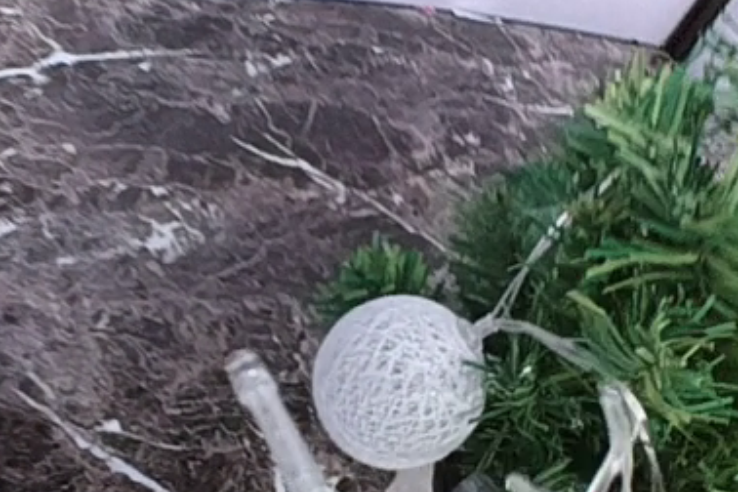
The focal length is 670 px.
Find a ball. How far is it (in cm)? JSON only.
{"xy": [397, 381], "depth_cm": 16.8}
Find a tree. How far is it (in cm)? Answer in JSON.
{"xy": [725, 254], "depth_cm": 11.7}
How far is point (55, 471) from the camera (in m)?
0.273
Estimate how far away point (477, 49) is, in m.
0.590
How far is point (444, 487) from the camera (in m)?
0.246
